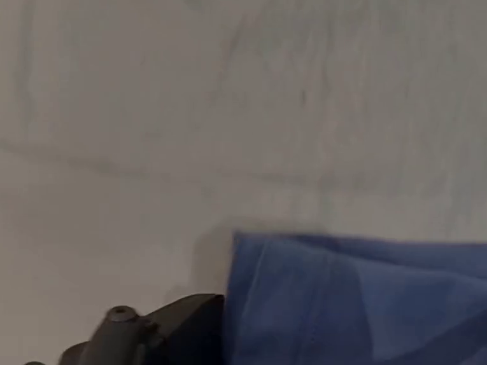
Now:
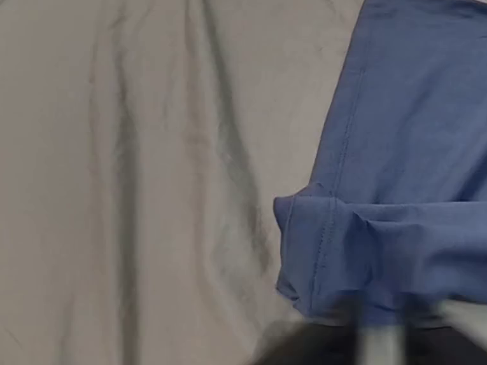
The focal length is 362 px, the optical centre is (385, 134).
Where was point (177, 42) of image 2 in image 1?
out of view
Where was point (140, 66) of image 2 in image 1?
out of view
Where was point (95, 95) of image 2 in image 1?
out of view
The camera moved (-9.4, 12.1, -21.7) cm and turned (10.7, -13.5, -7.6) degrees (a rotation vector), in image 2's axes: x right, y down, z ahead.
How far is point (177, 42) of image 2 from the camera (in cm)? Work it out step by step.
Match in image 1: out of view, so can't triangulate
Depth by eye ≈ 30.4 cm
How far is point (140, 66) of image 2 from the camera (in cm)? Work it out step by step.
Match in image 1: out of view, so can't triangulate
Depth by eye ≈ 27.4 cm
